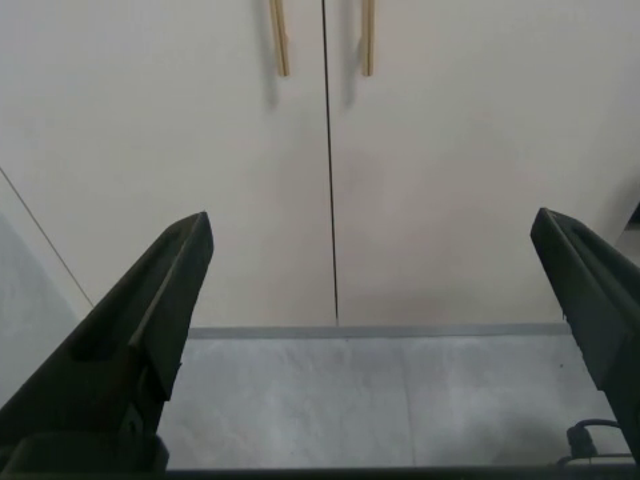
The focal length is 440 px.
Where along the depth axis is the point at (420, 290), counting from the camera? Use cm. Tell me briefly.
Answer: The point at (420, 290) sits 68cm from the camera.
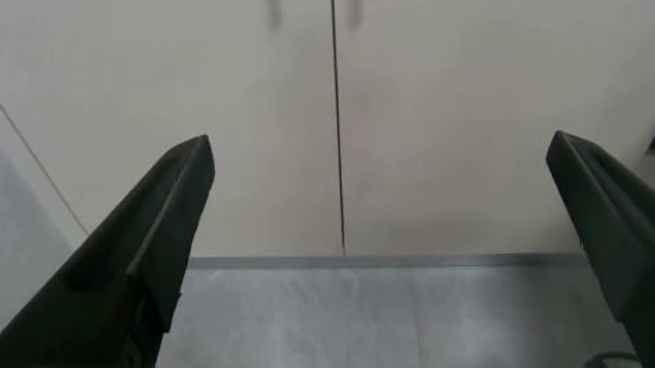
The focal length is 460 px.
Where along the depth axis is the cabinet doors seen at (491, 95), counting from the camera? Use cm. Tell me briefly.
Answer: The cabinet doors seen at (491, 95) sits 52cm from the camera.
